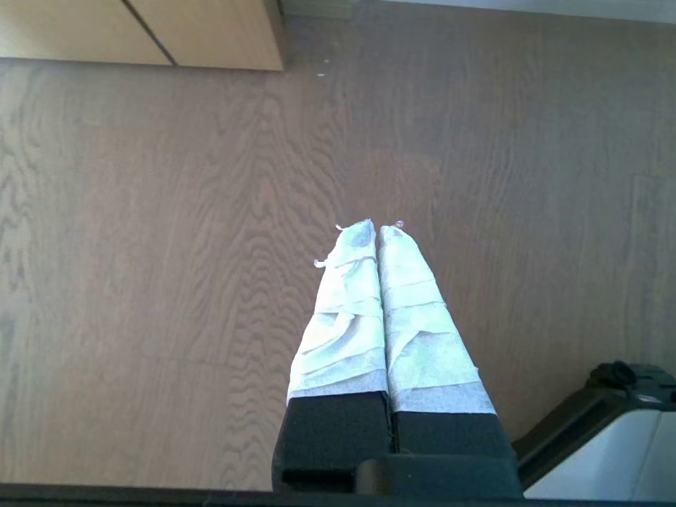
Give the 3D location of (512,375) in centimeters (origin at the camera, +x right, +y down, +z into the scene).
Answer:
(24.9, 17.5, 65.8)

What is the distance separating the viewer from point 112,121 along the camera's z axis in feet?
2.282

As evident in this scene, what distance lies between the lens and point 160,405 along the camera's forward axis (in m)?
0.660

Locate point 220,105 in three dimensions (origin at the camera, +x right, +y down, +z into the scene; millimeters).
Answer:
(-180, -225, 697)

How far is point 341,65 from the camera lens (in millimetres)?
700

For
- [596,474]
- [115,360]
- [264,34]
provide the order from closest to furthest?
[596,474]
[264,34]
[115,360]

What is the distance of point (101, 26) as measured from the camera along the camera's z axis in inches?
23.07

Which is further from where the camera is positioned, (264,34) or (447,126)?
(447,126)

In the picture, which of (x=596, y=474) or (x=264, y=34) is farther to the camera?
(x=264, y=34)

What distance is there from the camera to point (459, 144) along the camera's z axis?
0.688 meters

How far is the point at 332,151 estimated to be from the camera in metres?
0.689

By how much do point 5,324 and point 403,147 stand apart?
25.62 inches

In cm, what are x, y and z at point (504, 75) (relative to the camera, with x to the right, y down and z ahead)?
(24.9, -26.6, 69.4)

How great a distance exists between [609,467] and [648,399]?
92 millimetres

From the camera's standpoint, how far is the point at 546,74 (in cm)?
69.3

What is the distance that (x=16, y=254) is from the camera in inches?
26.83

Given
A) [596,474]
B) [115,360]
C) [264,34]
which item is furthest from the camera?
[115,360]

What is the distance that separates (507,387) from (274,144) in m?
0.490

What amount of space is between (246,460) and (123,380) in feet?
0.703

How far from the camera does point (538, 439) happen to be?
578 millimetres

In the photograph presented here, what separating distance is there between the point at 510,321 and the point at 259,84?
0.512 m

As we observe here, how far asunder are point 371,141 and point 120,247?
40.8 cm

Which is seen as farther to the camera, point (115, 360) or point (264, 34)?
point (115, 360)
